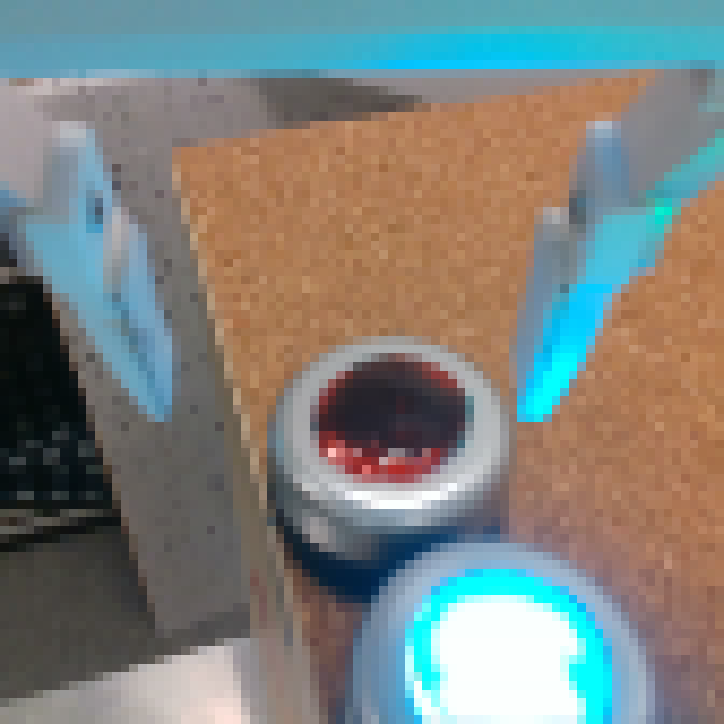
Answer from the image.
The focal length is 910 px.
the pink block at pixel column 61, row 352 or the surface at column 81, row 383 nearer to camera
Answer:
not in this picture
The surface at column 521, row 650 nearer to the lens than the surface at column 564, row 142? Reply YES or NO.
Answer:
YES
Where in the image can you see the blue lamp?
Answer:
column 512, row 642
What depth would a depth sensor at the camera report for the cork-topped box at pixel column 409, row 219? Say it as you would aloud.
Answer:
fourteen inches
